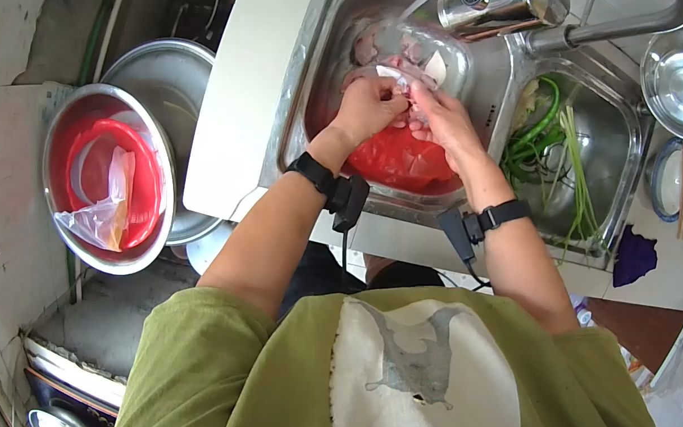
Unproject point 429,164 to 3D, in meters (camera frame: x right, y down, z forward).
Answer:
(0.139, -0.078, 0.531)

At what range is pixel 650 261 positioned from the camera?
1.906 ft

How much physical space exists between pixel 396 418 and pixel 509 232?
26.1cm

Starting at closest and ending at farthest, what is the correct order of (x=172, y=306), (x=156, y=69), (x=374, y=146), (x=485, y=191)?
(x=172, y=306), (x=485, y=191), (x=374, y=146), (x=156, y=69)

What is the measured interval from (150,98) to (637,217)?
1.166m

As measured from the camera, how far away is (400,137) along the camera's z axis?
0.557m

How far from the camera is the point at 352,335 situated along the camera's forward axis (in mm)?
261

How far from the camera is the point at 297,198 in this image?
36.6 centimetres

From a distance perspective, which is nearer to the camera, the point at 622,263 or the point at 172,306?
the point at 172,306

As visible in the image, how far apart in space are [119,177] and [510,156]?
814 mm

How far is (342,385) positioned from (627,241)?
73.4 cm

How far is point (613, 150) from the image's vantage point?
622 mm

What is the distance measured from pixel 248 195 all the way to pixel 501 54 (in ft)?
1.571

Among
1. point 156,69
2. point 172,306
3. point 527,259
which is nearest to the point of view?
point 172,306

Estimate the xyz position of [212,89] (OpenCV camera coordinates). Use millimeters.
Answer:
(-189, -175, 449)

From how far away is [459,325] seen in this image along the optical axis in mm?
287

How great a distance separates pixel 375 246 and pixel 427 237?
8.7 centimetres

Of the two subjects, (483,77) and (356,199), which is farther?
(483,77)

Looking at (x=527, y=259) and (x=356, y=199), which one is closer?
(x=527, y=259)

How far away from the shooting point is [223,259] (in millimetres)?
315

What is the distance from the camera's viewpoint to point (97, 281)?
95.0 centimetres

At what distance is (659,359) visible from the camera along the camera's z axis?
86.9 cm

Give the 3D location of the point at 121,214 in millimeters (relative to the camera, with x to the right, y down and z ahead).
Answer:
(-530, 4, 703)
